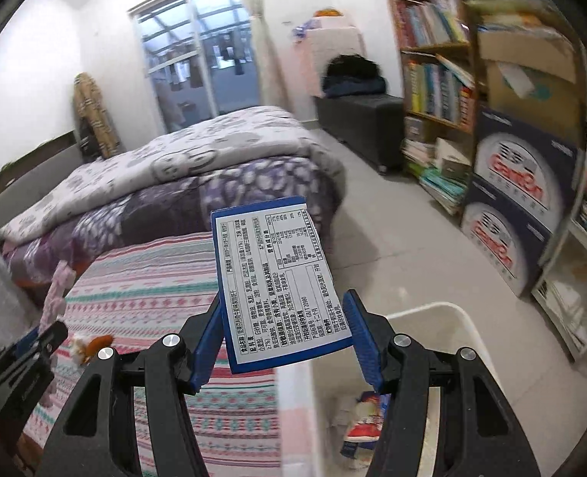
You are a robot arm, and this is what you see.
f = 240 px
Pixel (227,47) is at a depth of 180.4 centimetres.
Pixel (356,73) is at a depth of 141.9 centimetres.
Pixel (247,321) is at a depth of 9.8 centimetres.
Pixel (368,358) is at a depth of 7.5 centimetres.
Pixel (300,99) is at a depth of 212.0 centimetres.
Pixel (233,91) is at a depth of 210.9 centimetres.
